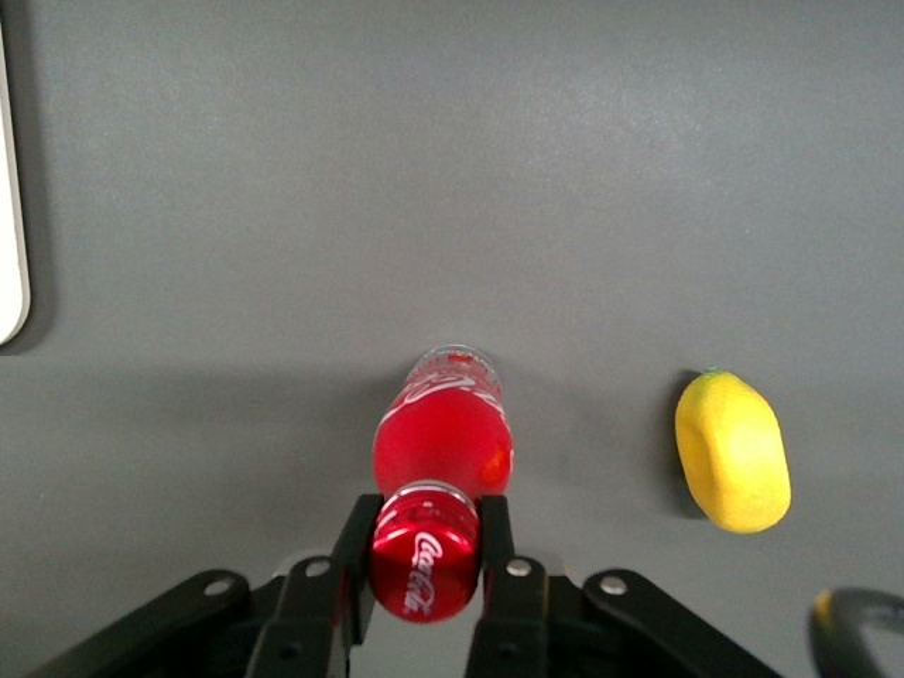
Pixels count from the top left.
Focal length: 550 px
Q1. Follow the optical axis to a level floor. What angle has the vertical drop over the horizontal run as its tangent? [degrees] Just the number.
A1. 81

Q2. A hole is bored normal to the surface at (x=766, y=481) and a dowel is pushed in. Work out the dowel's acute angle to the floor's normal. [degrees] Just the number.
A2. 3

